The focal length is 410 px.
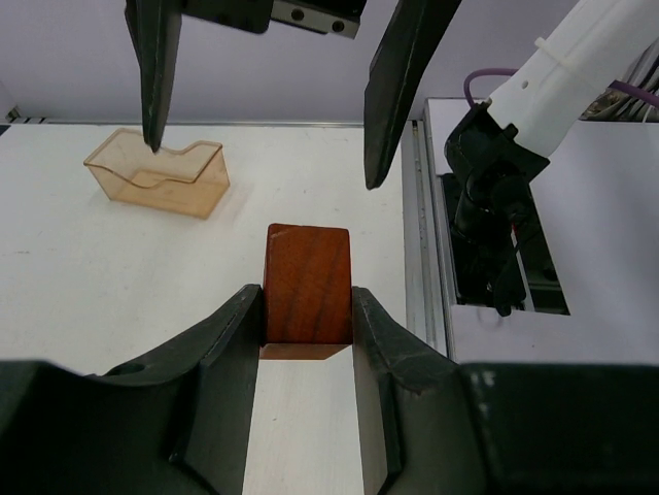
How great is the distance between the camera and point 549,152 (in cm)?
36.4

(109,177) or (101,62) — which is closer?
(109,177)

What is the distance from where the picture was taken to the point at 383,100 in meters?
0.166

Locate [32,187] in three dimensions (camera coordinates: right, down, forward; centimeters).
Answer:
(-42.0, -9.3, 58.0)

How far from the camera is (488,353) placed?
0.386m

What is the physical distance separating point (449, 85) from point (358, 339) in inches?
25.29

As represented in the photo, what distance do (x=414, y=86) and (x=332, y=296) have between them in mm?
86

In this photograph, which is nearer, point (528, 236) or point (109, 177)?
point (528, 236)

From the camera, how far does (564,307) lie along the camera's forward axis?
0.421 meters

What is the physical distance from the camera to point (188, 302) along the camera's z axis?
440mm

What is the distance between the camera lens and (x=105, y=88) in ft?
2.287

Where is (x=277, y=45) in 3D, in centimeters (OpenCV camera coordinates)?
(-6.8, -31.5, 61.6)

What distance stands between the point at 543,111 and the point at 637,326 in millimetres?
244

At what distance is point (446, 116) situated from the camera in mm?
637

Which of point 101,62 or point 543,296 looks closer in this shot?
point 543,296

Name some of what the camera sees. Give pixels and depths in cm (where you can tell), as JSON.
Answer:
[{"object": "clear amber container", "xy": [160, 175]}, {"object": "block", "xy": [307, 284], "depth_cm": 13.9}]

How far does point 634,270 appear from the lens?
1.461ft

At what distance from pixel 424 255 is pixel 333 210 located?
130 mm
